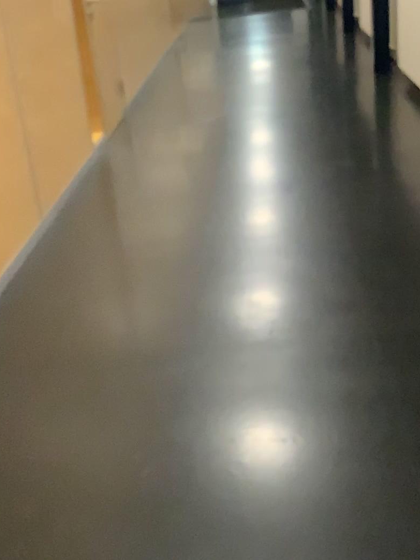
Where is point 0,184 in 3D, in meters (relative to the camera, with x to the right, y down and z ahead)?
(-1.01, -0.46, 4.15)

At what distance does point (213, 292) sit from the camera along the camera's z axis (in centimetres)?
369

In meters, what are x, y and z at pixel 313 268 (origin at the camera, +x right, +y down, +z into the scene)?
(0.45, -0.05, 3.83)

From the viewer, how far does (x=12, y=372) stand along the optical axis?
3.20m

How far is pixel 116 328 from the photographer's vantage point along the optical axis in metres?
3.46

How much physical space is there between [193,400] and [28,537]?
0.79 metres

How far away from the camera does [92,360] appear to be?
10.6 ft

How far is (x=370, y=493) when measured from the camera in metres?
2.31

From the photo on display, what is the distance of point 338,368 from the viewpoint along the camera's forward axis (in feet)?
9.72

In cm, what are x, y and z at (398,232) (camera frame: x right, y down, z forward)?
(89, -23, 416)

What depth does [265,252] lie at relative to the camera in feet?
13.4

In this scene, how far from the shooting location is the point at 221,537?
2.20m

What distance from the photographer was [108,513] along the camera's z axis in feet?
7.68
